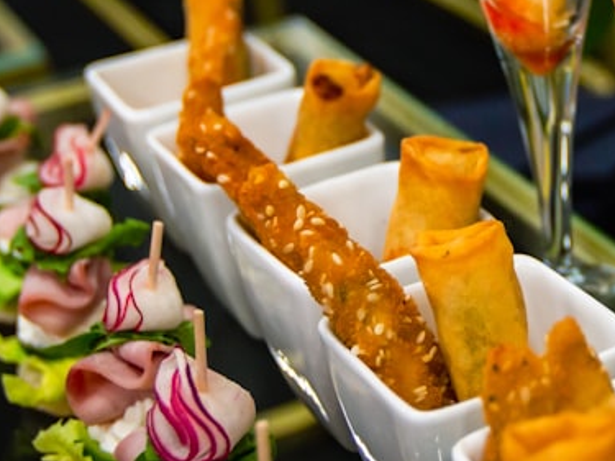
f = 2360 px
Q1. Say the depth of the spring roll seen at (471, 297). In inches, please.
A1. 20.5 inches

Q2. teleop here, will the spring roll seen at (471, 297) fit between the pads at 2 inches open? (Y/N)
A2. Y

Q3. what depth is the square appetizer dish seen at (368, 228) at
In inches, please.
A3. 23.7 inches

